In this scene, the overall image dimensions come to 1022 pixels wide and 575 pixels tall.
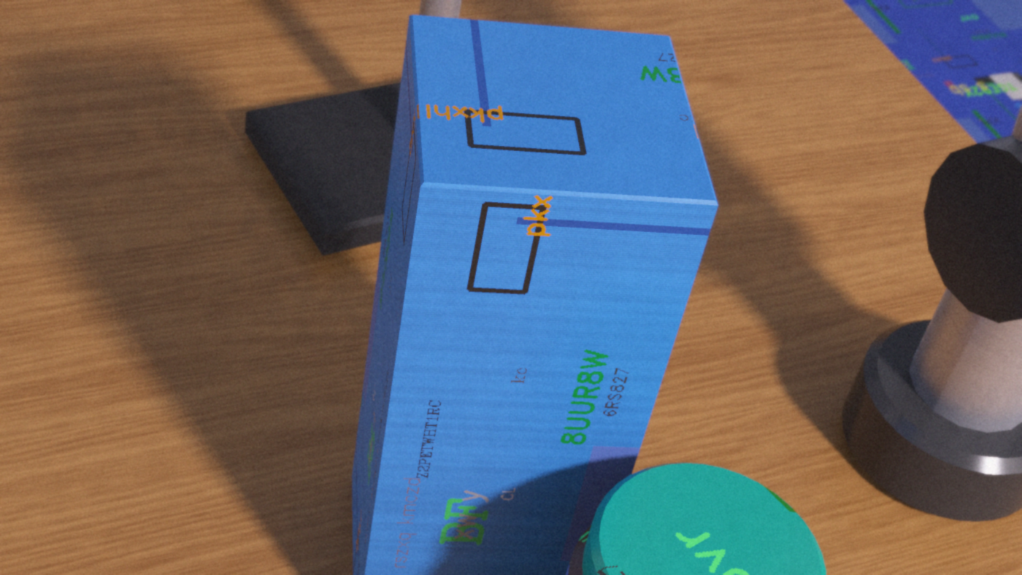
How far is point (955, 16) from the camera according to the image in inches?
86.89

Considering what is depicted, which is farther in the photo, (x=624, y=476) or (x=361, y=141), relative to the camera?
(x=361, y=141)

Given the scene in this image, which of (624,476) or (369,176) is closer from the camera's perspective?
(624,476)

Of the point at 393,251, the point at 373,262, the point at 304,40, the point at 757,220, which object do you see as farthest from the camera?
the point at 304,40

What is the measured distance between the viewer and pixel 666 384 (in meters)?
0.578

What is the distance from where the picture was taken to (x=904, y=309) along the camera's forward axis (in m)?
0.632

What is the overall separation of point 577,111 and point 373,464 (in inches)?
4.97

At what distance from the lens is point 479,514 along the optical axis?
428mm

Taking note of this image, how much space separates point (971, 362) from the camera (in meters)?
0.519

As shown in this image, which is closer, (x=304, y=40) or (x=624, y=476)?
(x=624, y=476)

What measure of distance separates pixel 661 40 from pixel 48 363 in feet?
0.870

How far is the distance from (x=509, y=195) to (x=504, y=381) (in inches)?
2.50

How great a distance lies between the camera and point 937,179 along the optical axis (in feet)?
1.631

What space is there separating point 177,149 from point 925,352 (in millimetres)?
318

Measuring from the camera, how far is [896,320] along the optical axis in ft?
2.054

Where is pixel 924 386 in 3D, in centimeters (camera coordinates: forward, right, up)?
(54.0, 15.0, -3.6)

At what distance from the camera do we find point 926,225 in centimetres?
50.7

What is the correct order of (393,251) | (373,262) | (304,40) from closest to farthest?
1. (393,251)
2. (373,262)
3. (304,40)

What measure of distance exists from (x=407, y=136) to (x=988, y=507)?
281 millimetres

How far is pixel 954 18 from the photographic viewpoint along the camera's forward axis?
7.225ft

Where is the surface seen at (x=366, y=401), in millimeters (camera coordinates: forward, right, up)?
(470, -45, -36)

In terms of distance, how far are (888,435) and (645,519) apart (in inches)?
7.18

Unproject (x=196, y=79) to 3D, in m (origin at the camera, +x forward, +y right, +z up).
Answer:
(0.674, -0.142, 0.094)
